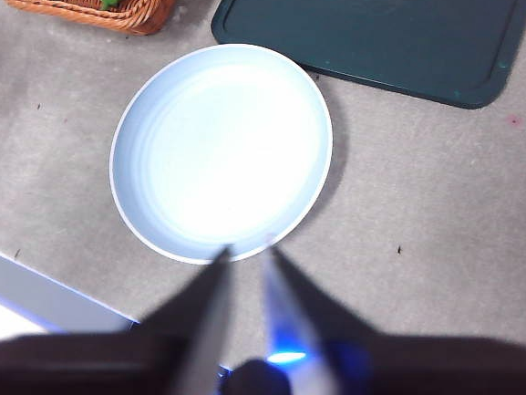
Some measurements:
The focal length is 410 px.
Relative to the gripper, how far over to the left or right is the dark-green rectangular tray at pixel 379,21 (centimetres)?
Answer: 11.6 centimetres to the right, approximately.
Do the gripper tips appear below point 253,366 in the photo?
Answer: No.
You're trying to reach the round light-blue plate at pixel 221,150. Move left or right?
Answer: Should be left.
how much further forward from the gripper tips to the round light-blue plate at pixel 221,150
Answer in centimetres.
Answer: Around 25.6 centimetres forward.
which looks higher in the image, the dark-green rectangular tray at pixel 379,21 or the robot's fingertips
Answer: In the image, the dark-green rectangular tray at pixel 379,21 appears higher than the robot's fingertips.
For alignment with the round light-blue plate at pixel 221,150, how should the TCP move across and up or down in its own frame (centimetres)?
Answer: Shift 2.6 centimetres to the left and 4.4 centimetres down.
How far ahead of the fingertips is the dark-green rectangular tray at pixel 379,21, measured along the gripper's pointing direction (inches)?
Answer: 11.4 inches more.
